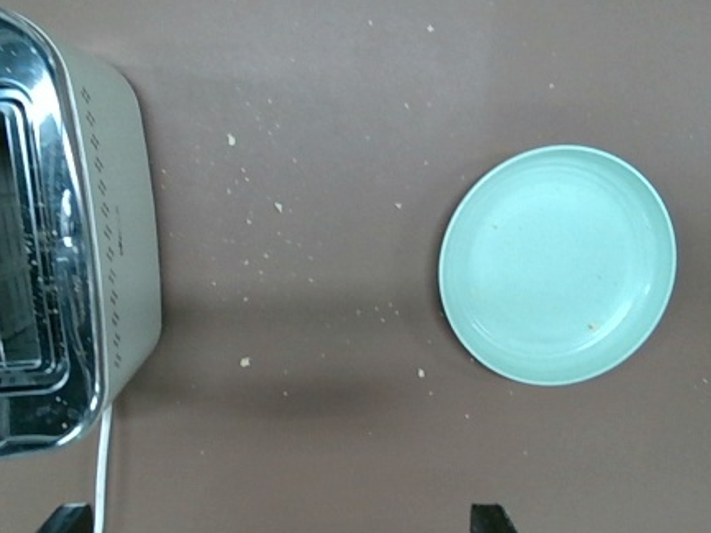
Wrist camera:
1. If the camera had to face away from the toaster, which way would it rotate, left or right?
Right
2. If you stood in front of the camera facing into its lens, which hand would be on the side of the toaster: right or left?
Right
